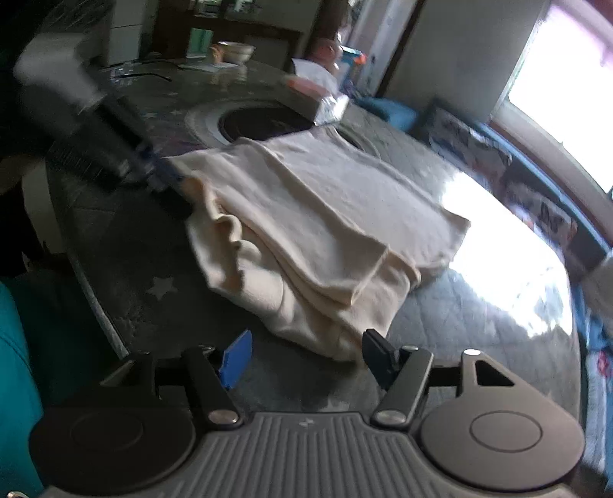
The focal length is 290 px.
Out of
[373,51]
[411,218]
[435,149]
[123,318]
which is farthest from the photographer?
[373,51]

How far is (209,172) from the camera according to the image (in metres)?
0.252

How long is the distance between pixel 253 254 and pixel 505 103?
8.876 ft

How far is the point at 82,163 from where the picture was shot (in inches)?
4.18

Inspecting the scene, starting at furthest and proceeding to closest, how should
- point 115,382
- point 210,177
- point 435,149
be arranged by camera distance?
1. point 435,149
2. point 210,177
3. point 115,382

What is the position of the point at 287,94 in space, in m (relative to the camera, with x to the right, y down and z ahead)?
(-0.035, -0.331, 0.482)

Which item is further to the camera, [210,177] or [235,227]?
[210,177]

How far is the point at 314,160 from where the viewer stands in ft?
1.216

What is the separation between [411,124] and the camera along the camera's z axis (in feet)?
5.111

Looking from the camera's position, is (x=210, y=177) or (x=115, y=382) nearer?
(x=115, y=382)

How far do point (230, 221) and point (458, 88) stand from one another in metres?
2.103

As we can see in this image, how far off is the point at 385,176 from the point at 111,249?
35.9cm

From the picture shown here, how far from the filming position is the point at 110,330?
0.500 ft

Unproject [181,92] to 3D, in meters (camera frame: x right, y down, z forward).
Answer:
(-0.242, -0.337, 0.441)

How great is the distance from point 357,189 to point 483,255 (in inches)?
8.15

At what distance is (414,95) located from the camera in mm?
1705

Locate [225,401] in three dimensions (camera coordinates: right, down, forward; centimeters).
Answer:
(-2.0, 3.3, 6.2)

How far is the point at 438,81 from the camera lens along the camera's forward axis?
1.551 m

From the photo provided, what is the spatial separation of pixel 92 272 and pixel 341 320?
19.0 cm

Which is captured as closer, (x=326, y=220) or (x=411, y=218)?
(x=326, y=220)

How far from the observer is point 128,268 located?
0.186 metres

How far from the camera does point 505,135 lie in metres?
1.617

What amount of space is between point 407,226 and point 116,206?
31.2cm
